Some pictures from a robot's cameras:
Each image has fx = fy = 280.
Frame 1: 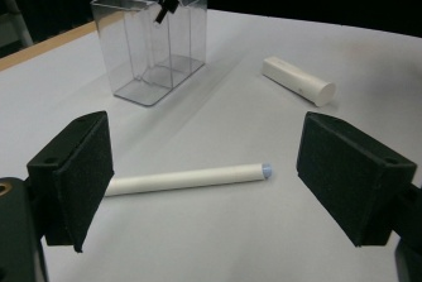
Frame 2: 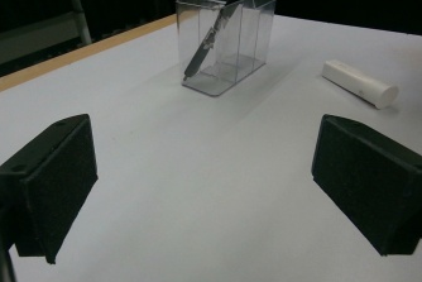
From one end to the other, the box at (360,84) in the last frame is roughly 9.0 centimetres.
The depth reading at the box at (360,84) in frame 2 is 30.5 centimetres.
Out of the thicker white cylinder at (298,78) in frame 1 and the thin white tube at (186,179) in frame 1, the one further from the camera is the thicker white cylinder.
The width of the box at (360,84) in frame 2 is 2.3 centimetres.
